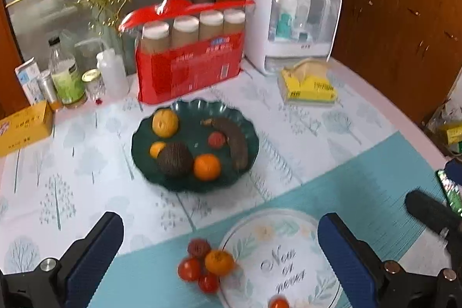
Looking at a transparency of this image from its reverse side, is the yellow box at 21,129 to the left or right?
(1) left
(2) right
Answer: (2)
If you widened the canvas to add room next to the dark avocado at 175,158 on the side away from the yellow tissue pack at 308,87, which edge would you extend, left or right?
(1) right
(2) left
Answer: (2)
In photo terms, if a rope tied to the yellow box at 21,129 is pulled leftwards, does the yellow box at 21,129 move toward the centre or away from the centre?
(1) toward the centre
(2) away from the centre
Answer: (2)
